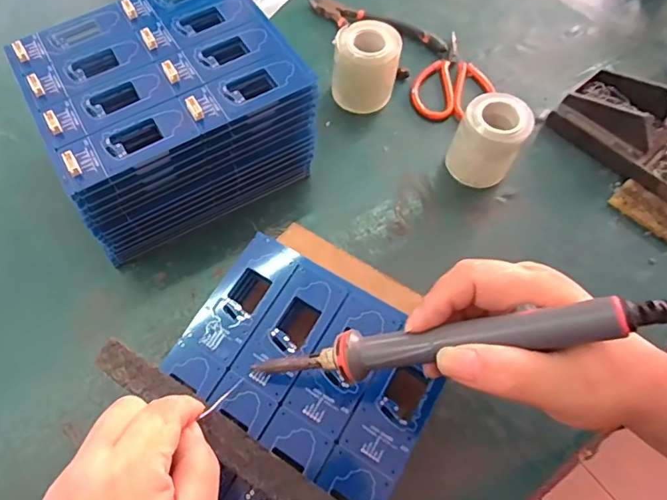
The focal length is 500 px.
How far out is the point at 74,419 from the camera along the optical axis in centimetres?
34.8

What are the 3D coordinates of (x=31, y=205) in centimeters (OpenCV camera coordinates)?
(-27.7, -4.1, 42.1)

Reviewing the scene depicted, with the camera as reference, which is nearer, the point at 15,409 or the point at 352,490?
the point at 352,490

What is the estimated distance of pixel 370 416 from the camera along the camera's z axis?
326mm

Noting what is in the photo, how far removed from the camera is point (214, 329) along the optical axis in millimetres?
339

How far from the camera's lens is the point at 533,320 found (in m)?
0.245

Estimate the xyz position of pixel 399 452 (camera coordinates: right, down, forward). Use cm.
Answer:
(3.7, 12.2, 31.8)

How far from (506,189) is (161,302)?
12.20 inches

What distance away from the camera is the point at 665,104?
47.2cm

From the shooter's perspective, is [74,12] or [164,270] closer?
[164,270]

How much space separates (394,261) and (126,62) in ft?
0.867

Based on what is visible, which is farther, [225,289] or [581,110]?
[581,110]

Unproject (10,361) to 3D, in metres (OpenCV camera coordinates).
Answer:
(-0.252, 0.087, 0.362)

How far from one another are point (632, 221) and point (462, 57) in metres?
0.220

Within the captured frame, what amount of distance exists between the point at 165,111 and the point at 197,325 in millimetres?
152

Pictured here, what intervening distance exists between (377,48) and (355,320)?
9.77 inches

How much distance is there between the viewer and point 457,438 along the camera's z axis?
366 millimetres

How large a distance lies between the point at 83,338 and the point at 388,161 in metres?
0.306

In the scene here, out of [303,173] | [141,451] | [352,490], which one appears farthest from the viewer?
[303,173]

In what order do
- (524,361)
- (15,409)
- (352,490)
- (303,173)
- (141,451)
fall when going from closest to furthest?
(141,451) → (524,361) → (352,490) → (15,409) → (303,173)

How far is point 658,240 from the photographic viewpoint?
0.448 meters

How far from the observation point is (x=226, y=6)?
1.269ft

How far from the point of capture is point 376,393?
1.092ft
